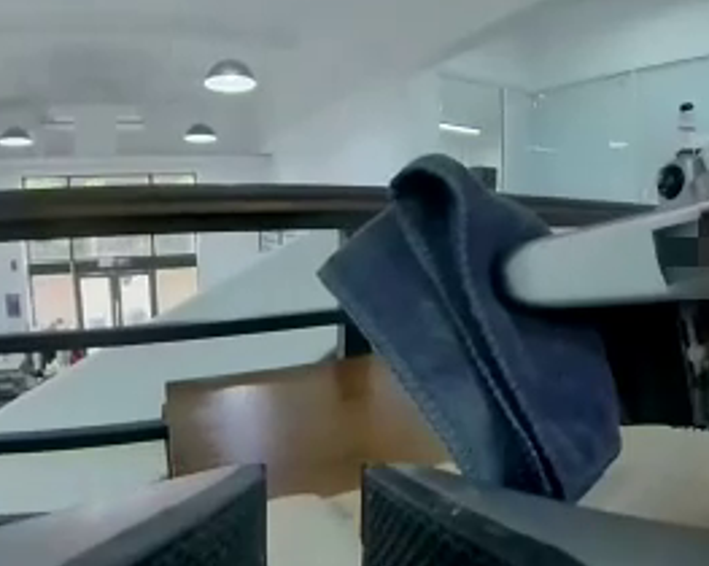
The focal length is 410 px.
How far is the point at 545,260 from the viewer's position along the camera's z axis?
13.8 centimetres

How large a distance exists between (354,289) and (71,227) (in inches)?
21.11

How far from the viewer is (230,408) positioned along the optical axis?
50.2 centimetres

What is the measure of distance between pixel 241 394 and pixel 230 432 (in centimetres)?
9.4

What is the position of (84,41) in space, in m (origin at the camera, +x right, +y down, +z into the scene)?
(-3.612, -3.308, 4.324)

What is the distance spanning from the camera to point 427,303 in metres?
0.150

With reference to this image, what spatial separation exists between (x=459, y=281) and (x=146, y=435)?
632mm

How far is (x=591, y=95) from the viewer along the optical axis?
475.6 cm

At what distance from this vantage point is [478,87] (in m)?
5.257

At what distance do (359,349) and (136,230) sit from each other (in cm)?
46.3

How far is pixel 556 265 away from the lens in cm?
13.6

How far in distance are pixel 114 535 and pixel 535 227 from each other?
168 mm

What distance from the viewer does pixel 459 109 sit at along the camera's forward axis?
5276mm

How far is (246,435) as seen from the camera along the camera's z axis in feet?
1.454

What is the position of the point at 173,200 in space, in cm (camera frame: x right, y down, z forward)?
(-26.1, -12.0, 54.6)

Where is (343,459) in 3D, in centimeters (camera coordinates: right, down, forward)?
(-0.9, 18.6, 40.9)

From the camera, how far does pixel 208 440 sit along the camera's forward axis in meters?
0.425
